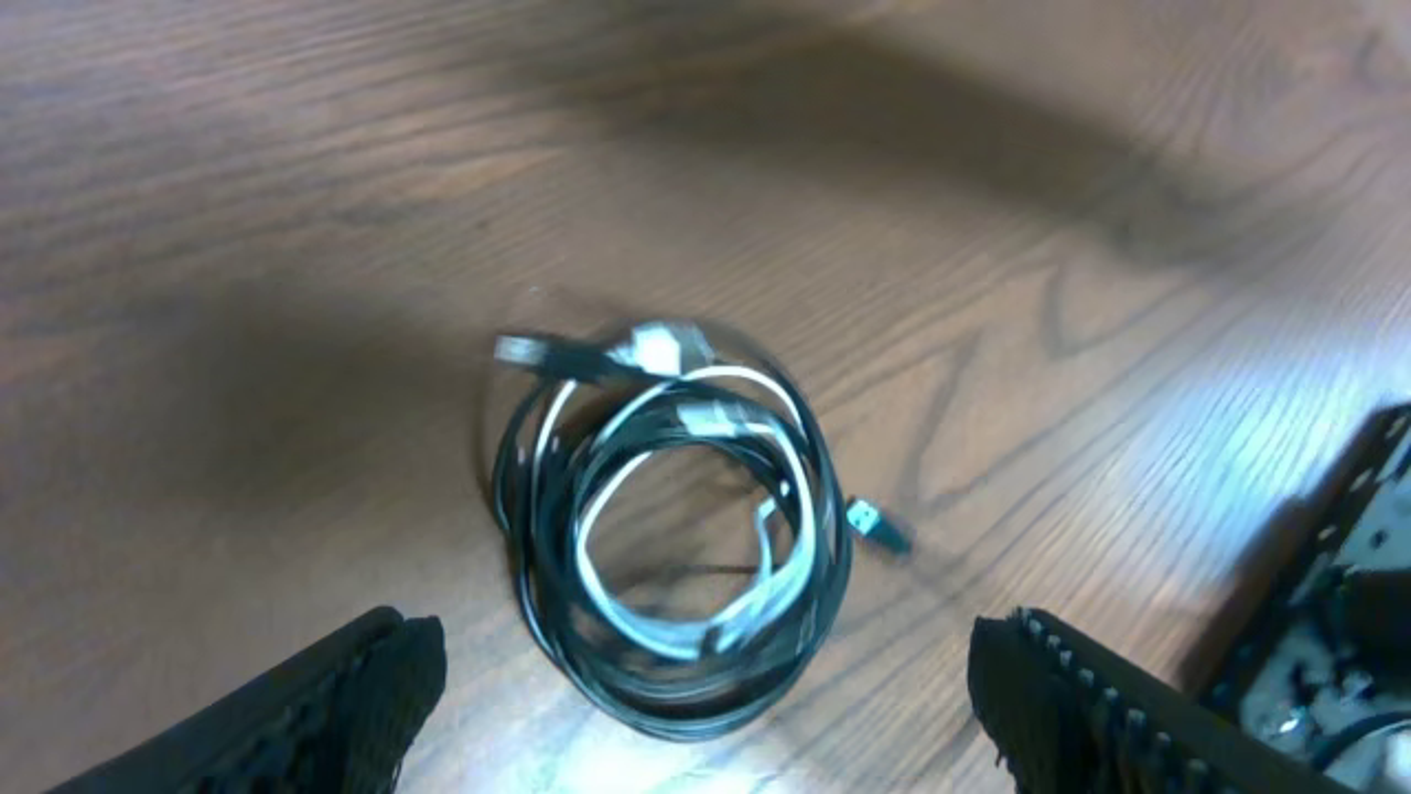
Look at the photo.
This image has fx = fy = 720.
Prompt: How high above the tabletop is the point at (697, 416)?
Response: Relative to the tabletop, the height of the point at (697, 416) is 2.2 centimeters.

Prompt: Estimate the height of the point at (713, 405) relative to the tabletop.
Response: Relative to the tabletop, the height of the point at (713, 405) is 2.1 centimeters.

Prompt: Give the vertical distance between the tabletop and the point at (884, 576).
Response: The point at (884, 576) is 0.0 centimeters above the tabletop.

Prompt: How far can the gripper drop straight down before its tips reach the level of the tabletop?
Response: To bring its tips level with the tabletop, the hand must descend 18.7 centimeters.

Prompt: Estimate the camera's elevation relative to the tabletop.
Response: The lens's height over the tabletop is 28.3 centimeters.

